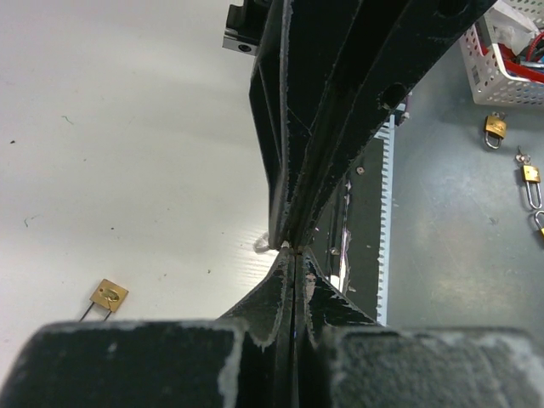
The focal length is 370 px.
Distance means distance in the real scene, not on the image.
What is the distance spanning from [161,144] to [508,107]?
58.4 centimetres

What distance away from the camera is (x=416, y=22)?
9.6 centimetres

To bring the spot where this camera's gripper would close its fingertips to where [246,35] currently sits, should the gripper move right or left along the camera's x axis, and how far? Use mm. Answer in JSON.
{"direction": "left", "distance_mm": 20}

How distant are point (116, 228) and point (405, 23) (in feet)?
1.371

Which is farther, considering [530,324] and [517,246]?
[517,246]

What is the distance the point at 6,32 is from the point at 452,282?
68.1 cm

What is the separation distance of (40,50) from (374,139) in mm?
470

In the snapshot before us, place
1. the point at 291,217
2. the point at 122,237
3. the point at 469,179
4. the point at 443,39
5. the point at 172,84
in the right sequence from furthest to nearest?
1. the point at 469,179
2. the point at 172,84
3. the point at 122,237
4. the point at 291,217
5. the point at 443,39

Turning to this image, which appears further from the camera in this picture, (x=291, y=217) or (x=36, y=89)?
(x=36, y=89)

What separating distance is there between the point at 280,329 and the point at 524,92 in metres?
0.680

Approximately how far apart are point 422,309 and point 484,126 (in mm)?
336

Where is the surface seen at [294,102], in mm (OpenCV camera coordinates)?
(8, -33, 119)

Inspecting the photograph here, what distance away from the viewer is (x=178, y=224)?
0.458 m

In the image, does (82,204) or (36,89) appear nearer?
(82,204)

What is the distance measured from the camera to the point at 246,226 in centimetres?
47.2

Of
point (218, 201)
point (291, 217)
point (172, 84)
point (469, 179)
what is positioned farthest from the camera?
point (469, 179)

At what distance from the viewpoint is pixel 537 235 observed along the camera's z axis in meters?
0.542

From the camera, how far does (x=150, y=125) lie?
49.4cm

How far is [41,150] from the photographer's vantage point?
0.460 m

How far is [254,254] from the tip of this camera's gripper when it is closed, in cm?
31.8

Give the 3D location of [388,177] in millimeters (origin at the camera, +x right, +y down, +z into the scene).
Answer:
(171, -39, 529)

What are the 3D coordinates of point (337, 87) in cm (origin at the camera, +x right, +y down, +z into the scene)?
(2.1, -3.7, 11.5)

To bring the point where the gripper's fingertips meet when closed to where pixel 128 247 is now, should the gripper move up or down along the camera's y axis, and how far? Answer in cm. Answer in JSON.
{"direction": "down", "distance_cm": 3.2}

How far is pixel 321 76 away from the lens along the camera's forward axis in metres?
0.114

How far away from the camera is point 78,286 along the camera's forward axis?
0.418 meters

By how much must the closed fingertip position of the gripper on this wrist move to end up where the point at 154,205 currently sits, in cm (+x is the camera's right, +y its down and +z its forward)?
(-15.2, -1.7, 31.2)

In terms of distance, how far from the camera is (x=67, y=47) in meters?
0.511
